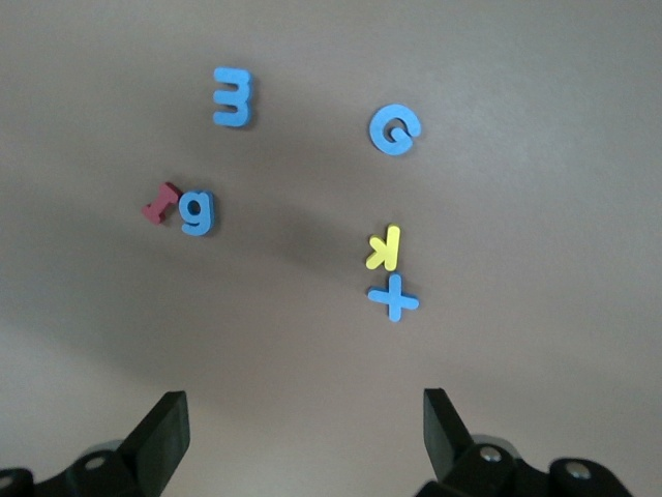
The surface at (24, 63) appears at a camera distance of 0.282 metres.
Measured from the camera, the surface at (119, 413) is 0.371 metres away.
Relative to the camera, the surface at (557, 275) sits at a depth of 0.285 metres.
The distance between the lens and the surface at (434, 174) is 0.274 metres.
From the lens, the surface at (609, 195) is about 0.265 metres away.
The depth at the surface at (298, 81) is 0.265 metres.
From the lens, the surface at (377, 167) is about 0.276 metres away.
